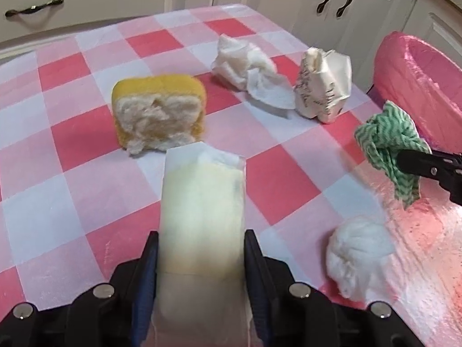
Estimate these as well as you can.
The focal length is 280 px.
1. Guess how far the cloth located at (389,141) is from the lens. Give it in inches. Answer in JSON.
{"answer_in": 6.8}
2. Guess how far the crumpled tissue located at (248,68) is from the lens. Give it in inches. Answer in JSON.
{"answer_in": 9.6}
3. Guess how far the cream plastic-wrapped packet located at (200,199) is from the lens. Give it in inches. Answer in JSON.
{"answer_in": 4.6}
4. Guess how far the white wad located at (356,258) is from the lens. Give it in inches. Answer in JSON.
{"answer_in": 5.5}
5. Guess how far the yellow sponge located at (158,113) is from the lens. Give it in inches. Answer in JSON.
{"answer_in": 7.0}
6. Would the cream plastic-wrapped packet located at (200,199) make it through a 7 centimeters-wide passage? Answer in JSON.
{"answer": true}
